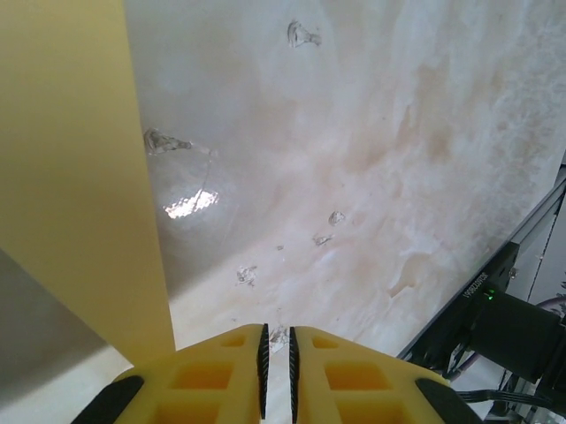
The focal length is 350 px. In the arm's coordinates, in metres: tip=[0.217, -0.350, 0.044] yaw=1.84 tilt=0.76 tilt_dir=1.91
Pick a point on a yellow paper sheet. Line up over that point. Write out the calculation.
Yellow paper sheet: pixel (77, 220)
Where the gripper would land: (217, 292)
Gap right in the picture: about -0.035 m
Gap up in the picture: about 0.038 m
Picture right, in the arm's axes = (cos(yaw), sin(yaw)) = (cos(1.84), sin(1.84)) = (-0.266, 0.964)
Picture up, in the arm's axes = (-sin(yaw), cos(yaw)) = (-0.964, -0.266)
Move = gap right * picture right + gap up * picture up = -0.035 * (-0.266, 0.964) + 0.038 * (-0.964, -0.266) = (-0.027, -0.044) m
Target = tip + move = (0.217, -0.350) + (-0.027, -0.044) = (0.190, -0.394) m
Distance to move = sqrt((-0.027)^2 + (-0.044)^2) = 0.052 m
Lined up before moving (within 0.02 m)? 0.052 >= 0.02, so no
